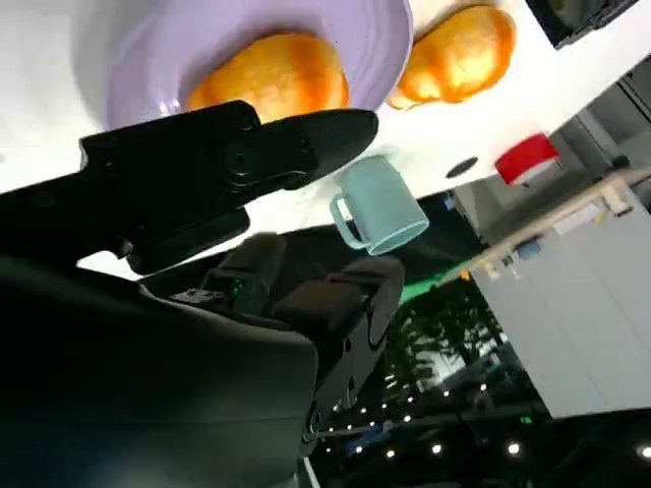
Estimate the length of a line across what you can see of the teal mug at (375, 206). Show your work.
True size ≈ 9.4 cm
Endpoints: (338, 230), (407, 186)
Size in pixels = sqrt((407 - 338)^2 + (230 - 186)^2) = 82 px
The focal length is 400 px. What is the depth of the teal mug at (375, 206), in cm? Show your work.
Depth = focal length * true size / size in pixels = 400 * 9.4 / 82 = 45.9 cm
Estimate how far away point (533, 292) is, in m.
2.404
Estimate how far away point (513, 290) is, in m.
2.527
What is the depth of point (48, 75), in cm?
19.5
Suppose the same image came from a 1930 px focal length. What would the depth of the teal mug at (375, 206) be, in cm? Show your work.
Depth = focal length * true size / size in pixels = 1930 * 9.4 / 82 = 221.2 cm
